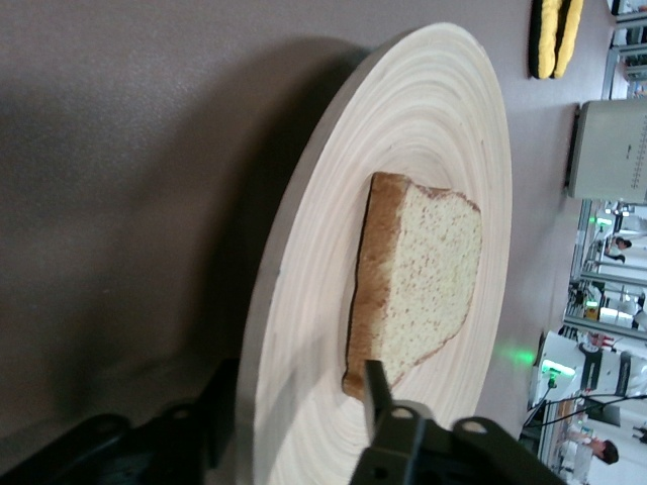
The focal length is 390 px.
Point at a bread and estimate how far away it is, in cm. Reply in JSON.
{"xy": [425, 273], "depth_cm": 22.7}
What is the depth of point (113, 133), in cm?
11.3
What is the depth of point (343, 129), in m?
0.131
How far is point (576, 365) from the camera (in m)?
1.044
